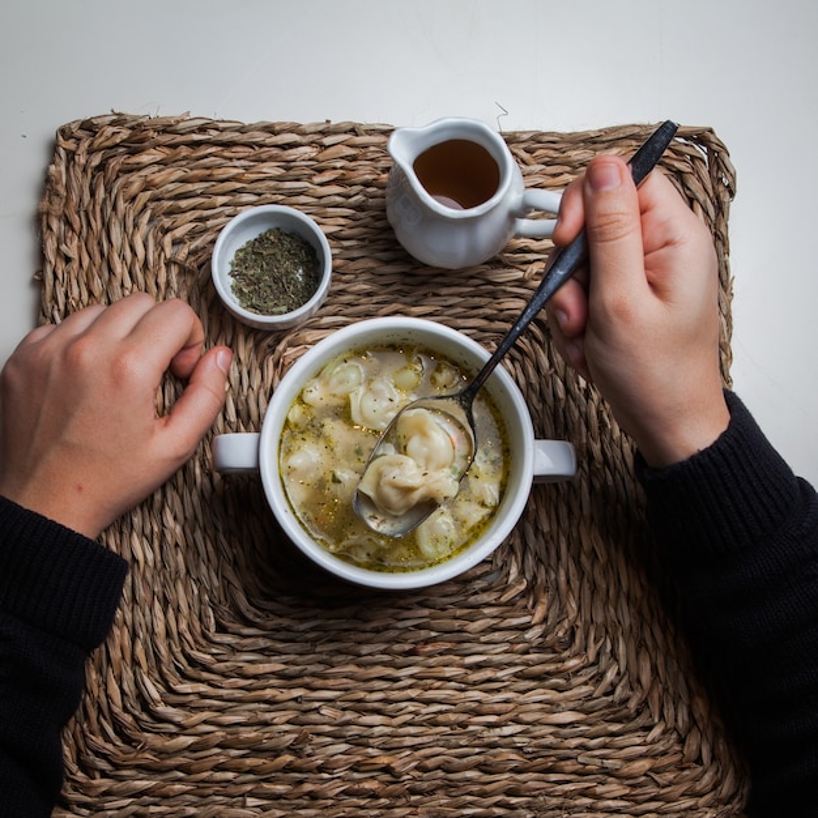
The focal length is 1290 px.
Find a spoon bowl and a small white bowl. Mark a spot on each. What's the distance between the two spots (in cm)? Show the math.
Spoon bowl: pixel (393, 442), depth ≈ 51.2 cm
Small white bowl: pixel (248, 233), depth ≈ 56.1 cm
Gap in the image plane ≈ 11.0 cm
Depth gap = 56.1 − 51.2 = 4.9 cm
Straight-line distance = √(gap in the image plane² + depth gap²) = √(11.0² + 4.9²) = 12.0 cm
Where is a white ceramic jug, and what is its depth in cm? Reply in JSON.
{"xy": [460, 194], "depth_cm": 55.4}
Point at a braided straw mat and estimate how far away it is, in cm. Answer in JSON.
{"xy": [312, 642], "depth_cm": 54.0}
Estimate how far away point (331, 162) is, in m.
0.565
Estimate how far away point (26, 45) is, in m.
0.605
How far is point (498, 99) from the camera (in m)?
0.620
